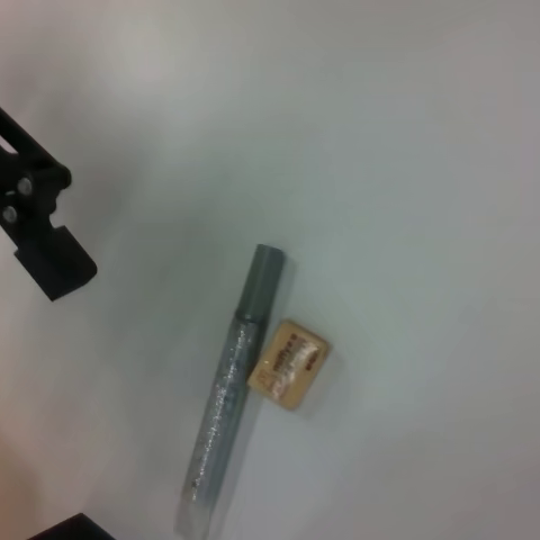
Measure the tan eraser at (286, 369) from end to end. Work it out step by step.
Physical span ~ 3.1 cm
Edges: (271, 397), (307, 332)
Apparent span = sqrt((307 - 271)**2 + (397 - 332)**2) = 74 px
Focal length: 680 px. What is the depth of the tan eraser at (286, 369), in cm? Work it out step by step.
Distance from the camera = focal length * physical span / apparent span = 680 * 3.1 / 74 = 28.5 cm
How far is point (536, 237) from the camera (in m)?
0.265
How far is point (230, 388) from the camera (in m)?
0.292
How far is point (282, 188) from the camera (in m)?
0.303
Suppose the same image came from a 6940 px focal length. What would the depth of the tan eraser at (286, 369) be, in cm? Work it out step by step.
Distance from the camera = focal length * physical span / apparent span = 6940 * 3.1 / 74 = 290.7 cm
